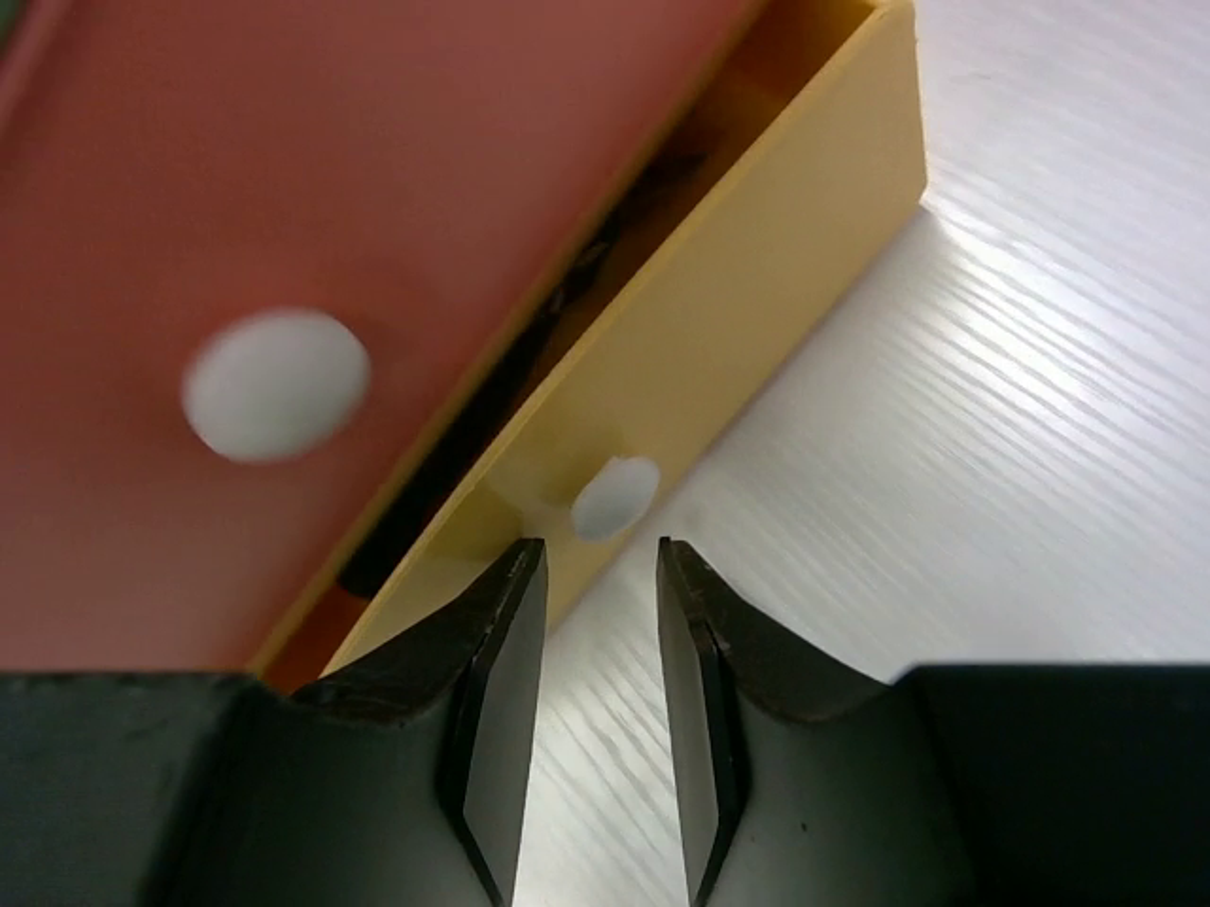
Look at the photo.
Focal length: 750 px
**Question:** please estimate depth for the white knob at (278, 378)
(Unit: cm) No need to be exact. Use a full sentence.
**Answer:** The white knob at (278, 378) is at a depth of 10 cm.

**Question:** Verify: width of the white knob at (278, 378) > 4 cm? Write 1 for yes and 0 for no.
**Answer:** 0

